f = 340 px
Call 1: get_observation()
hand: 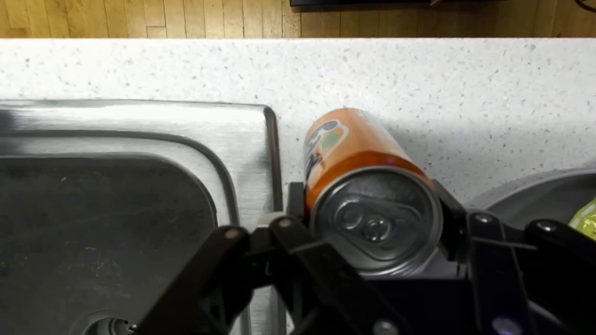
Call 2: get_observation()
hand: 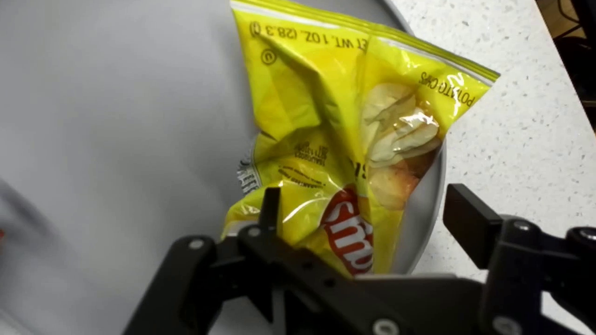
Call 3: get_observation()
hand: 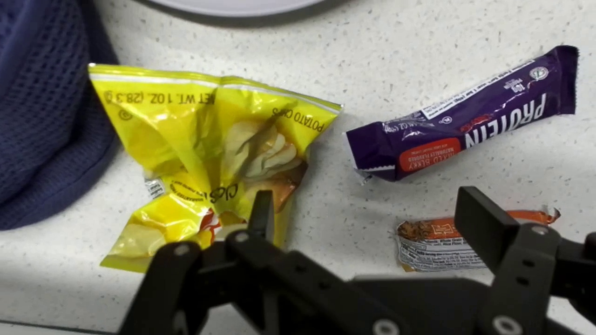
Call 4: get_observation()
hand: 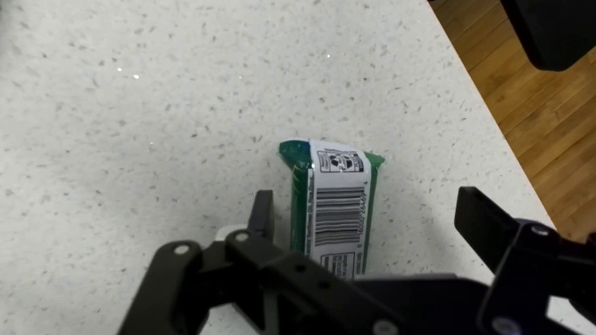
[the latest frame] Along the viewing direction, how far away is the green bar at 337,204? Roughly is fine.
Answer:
Around 172 millimetres
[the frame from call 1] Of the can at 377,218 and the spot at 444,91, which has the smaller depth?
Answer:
The can at 377,218
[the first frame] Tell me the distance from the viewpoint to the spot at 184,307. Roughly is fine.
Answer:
Around 83 millimetres
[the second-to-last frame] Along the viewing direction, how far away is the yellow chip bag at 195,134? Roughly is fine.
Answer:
Around 178 millimetres
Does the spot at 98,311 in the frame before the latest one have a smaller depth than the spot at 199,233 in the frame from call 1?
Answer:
Yes
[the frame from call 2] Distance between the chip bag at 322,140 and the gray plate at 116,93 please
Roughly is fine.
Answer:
Around 108 millimetres
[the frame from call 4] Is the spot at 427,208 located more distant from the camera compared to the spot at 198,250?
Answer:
Yes
